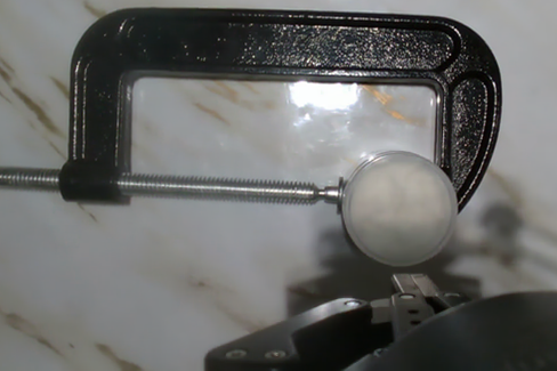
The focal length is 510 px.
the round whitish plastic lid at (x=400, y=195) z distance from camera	30 cm
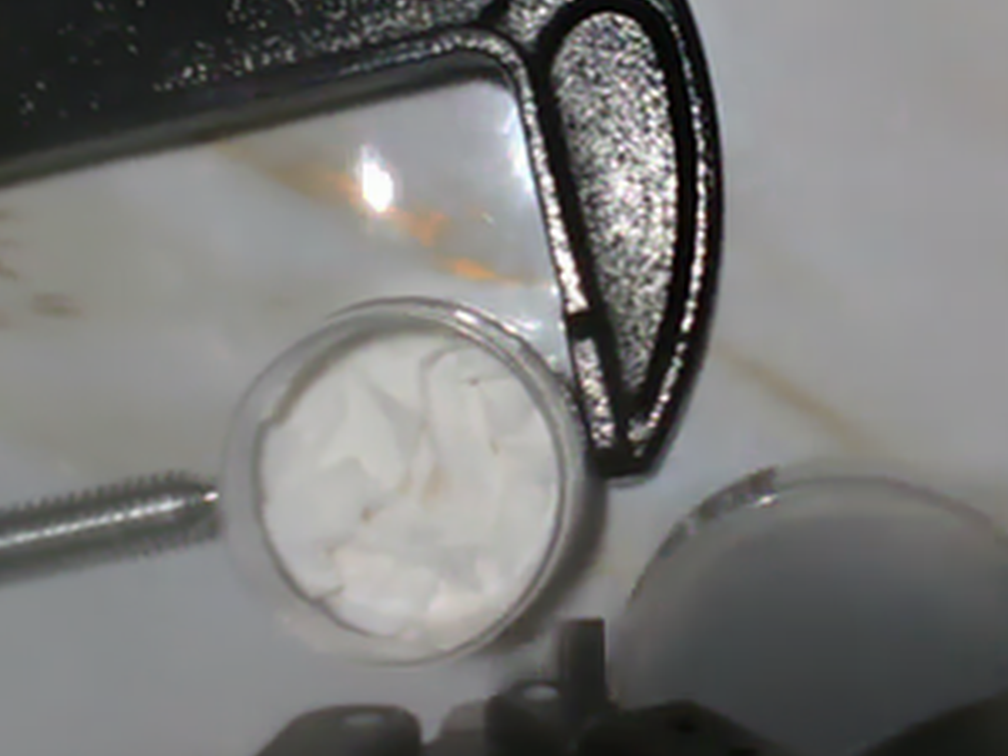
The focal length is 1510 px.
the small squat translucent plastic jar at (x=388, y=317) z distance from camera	28 cm
